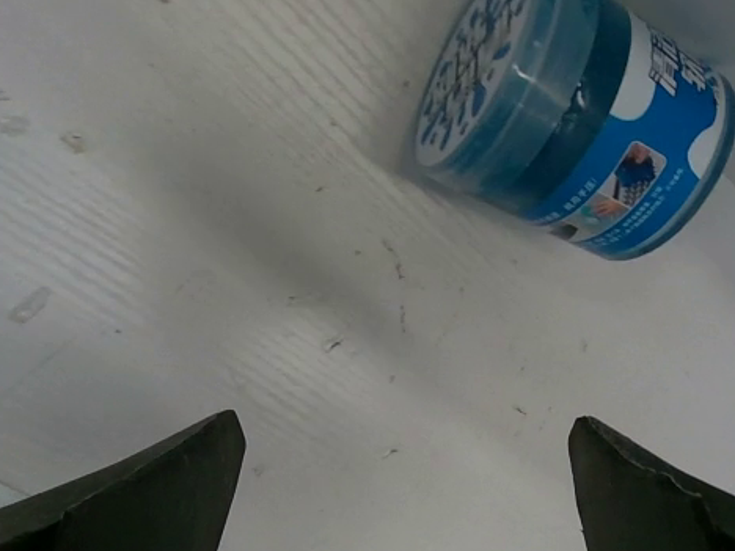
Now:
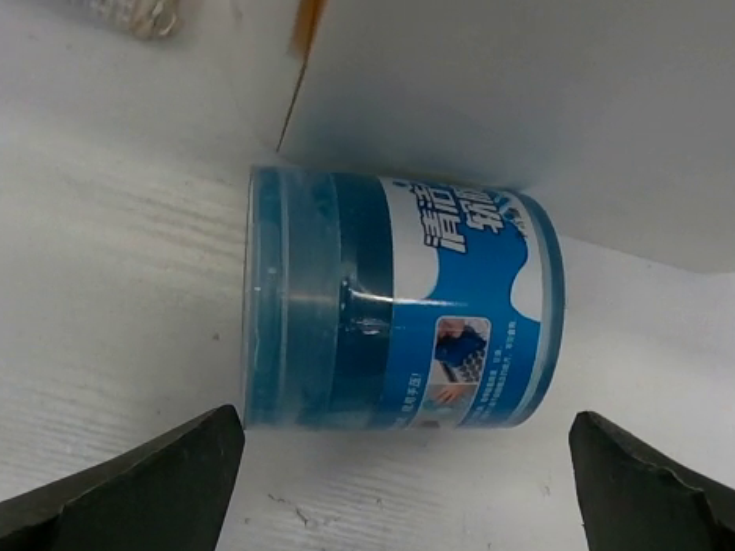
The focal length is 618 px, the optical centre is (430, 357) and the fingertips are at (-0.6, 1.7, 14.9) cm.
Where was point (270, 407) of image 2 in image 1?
[472, 160]
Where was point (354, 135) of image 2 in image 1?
out of view
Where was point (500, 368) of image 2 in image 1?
[653, 202]
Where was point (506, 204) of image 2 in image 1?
[710, 72]
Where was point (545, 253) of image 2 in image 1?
[726, 126]
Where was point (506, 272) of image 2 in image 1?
[695, 126]
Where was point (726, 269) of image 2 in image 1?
out of view
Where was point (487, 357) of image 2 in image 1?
[649, 189]
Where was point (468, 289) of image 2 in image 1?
[664, 127]
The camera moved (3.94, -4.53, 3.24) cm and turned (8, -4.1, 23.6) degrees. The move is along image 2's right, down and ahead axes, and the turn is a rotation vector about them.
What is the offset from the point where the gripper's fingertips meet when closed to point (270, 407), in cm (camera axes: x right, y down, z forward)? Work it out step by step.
Match in image 1: (472, 160)
Lens distortion: small
With the camera's turn undone = (472, 160) rotated by (-8, 4.1, -23.6) degrees = (450, 240)
Parallax in x = 450 - 270 = 180 px
Pixels from centre = 450 - 430 = 20 px
Depth = (focal length * move right - pixels from centre * move ahead) / parallax = (618 * 3.94 - 20 * 3.24) / 180 = (2434.92 - 64.8) / 180 = 2370.12 / 180 = 13.2 cm
Right of the camera = (x - centre x) * depth / focal length = (270 - 430) * 13.2 / 618 = -3.4 cm
Down from the camera = (y - centre y) * depth / focal length = (407 - 357) * 13.2 / 618 = 1.1 cm
From the fingertips = (right, down, depth) - fingertips = (-3.4, 1.1, 13.2) - (-0.6, 1.7, 14.9) = (-2.8, -0.6, -1.7) cm
Is that point where the fingertips would close? maybe
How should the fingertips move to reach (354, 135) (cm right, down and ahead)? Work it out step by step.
Match in image 1: out of view, so can't triangulate
Estimated depth: about 15.0 cm
Right of the camera = (x - centre x) * depth / focal length = (354 - 430) * 15.0 / 618 = -1.8 cm
Down from the camera = (y - centre y) * depth / focal length = (135 - 357) * 15.0 / 618 = -5.4 cm
From the fingertips = (right, down, depth) - fingertips = (-1.8, -5.4, 15.0) - (-0.6, 1.7, 14.9) = (-1.2, -7.1, 0.1) cm
Is that point where the fingertips would close? no
